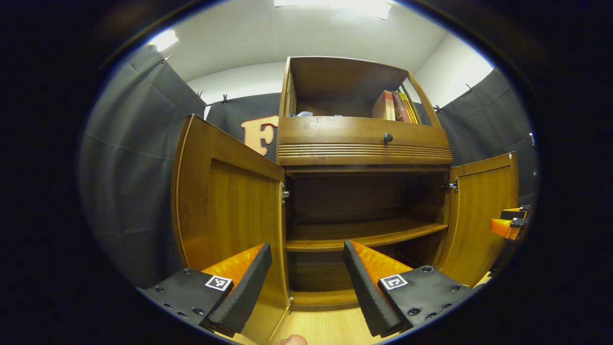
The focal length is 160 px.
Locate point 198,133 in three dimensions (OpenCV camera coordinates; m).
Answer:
(-0.090, -0.039, 0.100)

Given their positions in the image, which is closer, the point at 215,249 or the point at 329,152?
the point at 215,249

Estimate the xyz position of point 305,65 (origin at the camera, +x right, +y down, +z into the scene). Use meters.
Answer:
(-0.003, -0.602, 0.567)

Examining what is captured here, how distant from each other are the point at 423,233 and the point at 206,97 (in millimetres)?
1854

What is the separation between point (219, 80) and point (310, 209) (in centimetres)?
174.2

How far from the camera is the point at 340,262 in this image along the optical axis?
0.647 metres

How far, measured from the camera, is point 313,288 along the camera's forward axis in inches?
18.53

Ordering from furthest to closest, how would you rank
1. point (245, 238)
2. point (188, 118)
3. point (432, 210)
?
point (432, 210) > point (245, 238) > point (188, 118)

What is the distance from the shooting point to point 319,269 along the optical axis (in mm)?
642

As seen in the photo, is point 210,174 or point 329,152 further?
point 329,152

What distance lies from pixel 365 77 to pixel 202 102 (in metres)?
1.196

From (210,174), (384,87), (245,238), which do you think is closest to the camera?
(210,174)

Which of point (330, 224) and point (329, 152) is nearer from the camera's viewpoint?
point (329, 152)

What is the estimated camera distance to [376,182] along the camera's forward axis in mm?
683

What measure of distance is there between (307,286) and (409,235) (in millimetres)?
472

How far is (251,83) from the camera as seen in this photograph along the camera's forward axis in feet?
3.707

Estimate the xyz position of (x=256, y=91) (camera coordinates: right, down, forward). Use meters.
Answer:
(-0.418, -0.801, 1.084)

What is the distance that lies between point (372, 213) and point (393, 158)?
1.354 ft

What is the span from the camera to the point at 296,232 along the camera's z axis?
0.524 metres

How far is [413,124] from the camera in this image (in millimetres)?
374

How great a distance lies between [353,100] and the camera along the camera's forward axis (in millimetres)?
827

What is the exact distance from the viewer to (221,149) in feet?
0.446

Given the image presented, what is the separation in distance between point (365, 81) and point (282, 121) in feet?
2.025
